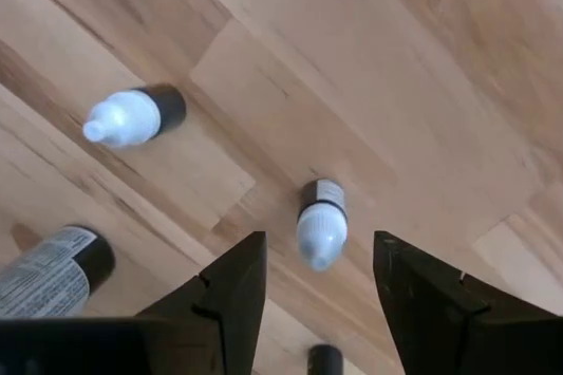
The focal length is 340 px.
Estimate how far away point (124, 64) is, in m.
0.137
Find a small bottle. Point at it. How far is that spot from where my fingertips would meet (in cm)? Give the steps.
Where the fingertips would meet: pixel (323, 244), depth ≈ 10.9 cm
Small bottle: pixel (145, 110), depth ≈ 11.1 cm
Ahead = object depth - fingertip depth = 11.1 - 10.9 = 0.2 cm
Right of the fingertips ≈ -5.8 cm
Down from the fingertips ≈ -4.3 cm
Distance = sqrt(ahead^2 + right^2 + down^2) = sqrt(0.2^2 + (-5.8)^2 + (-4.3)^2) = 7.2 cm
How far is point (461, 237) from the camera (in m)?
0.150
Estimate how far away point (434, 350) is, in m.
0.069
